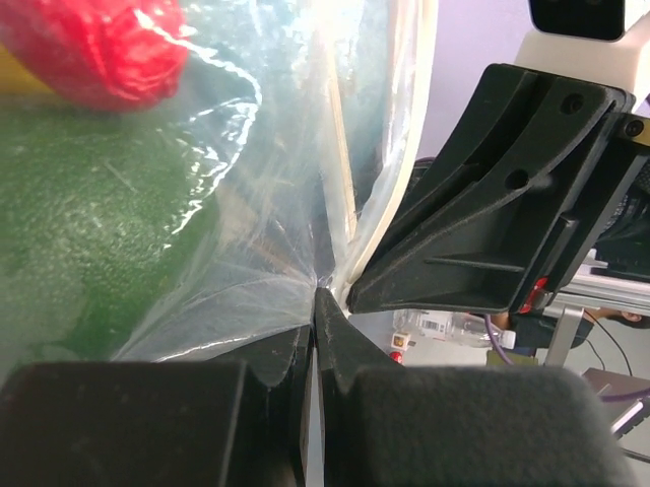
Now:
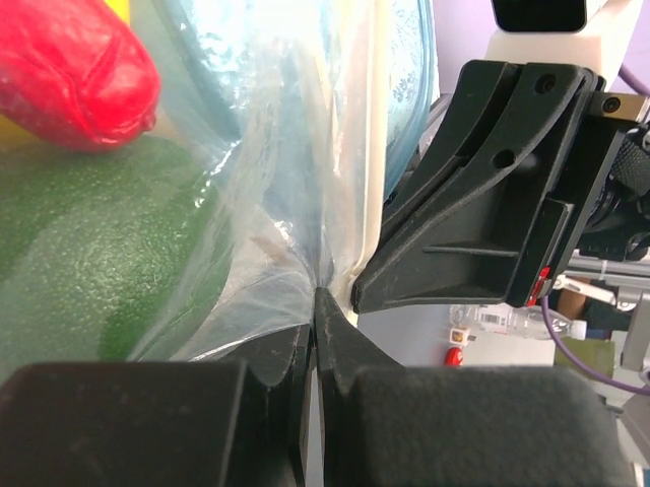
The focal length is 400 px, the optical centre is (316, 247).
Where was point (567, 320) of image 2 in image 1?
[499, 330]
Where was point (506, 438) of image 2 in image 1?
on the gripper
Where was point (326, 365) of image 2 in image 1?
on the gripper
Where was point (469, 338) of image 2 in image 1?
[410, 343]
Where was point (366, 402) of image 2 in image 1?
on the gripper
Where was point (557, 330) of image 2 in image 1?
[489, 338]
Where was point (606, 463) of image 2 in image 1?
on the gripper
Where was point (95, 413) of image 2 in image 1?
on the gripper
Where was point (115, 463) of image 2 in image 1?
on the gripper
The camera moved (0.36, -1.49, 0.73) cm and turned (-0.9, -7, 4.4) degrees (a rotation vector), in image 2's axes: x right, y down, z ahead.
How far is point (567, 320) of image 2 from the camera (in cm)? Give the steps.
Same point in image 1: (499, 330)
Lens distortion: small
Without the rotation = (499, 330) rotated by (0.9, 7, -4.4) degrees = (567, 312)
Shift in y = 312 − 320 = -8 px, too small to triangulate
Depth ≈ 70.7 cm
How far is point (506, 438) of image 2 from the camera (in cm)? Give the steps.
Same point in image 1: it moves with the camera, so can't triangulate
Depth ≈ 3.0 cm
